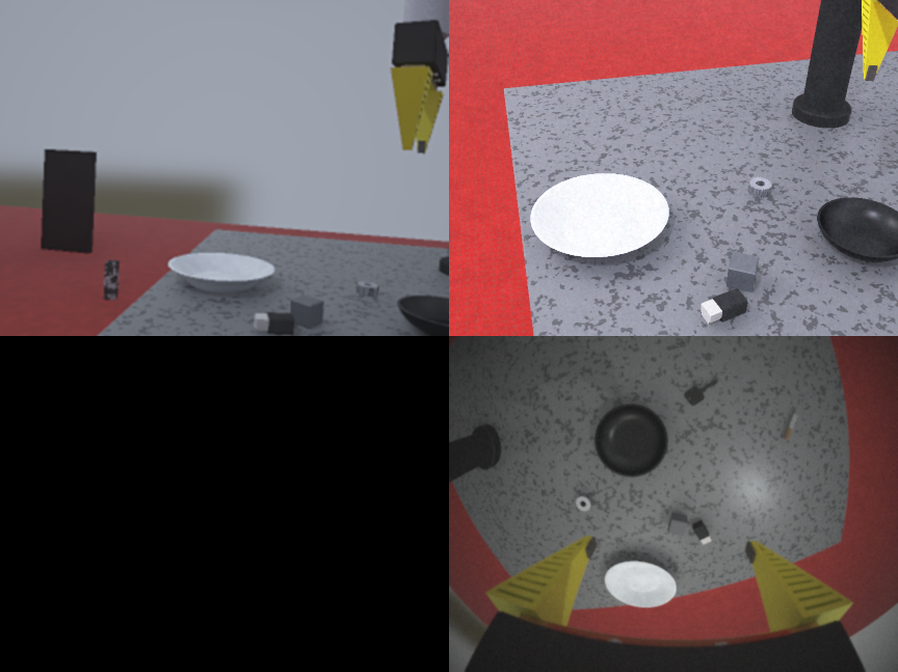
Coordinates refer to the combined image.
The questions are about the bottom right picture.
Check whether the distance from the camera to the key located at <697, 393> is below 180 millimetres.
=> no
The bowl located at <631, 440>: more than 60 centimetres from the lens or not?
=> no
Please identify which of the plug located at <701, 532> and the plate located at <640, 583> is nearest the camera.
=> the plug
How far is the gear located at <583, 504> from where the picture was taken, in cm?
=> 32.2 centimetres
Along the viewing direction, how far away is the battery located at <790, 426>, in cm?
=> 25.7 centimetres
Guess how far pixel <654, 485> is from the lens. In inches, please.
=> 12.3 inches
